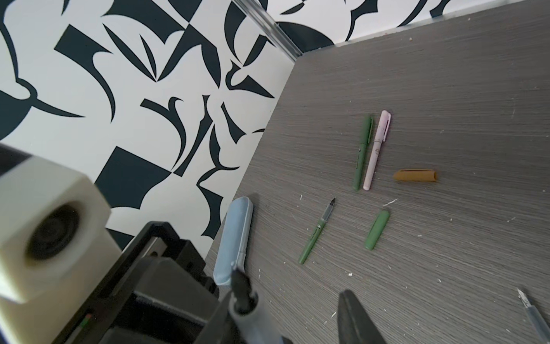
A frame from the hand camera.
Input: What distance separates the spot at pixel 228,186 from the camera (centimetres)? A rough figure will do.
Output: I'd estimate 79 cm.
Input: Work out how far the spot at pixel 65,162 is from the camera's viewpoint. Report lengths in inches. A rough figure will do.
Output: Around 22 in.
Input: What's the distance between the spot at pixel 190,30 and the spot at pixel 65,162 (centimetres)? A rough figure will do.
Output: Looks like 39 cm.
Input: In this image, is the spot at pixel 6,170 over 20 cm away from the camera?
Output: no
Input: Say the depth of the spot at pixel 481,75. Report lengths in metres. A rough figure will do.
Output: The spot at pixel 481,75 sits about 0.35 m away.
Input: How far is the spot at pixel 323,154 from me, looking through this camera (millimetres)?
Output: I'd say 532 mm.
